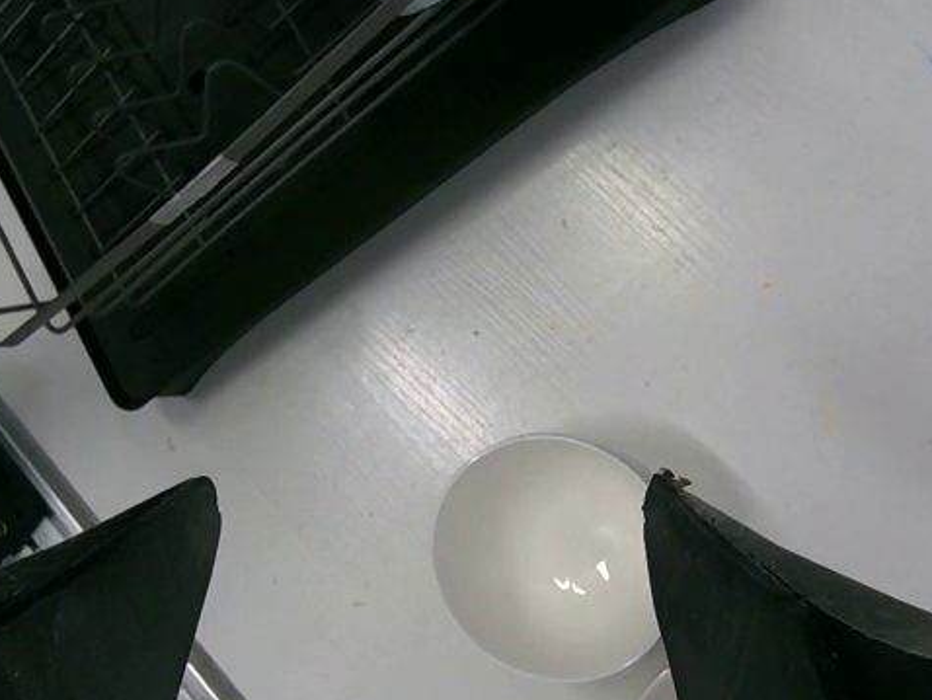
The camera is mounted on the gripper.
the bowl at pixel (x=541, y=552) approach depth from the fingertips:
127mm
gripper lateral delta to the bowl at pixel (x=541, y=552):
right by 52mm
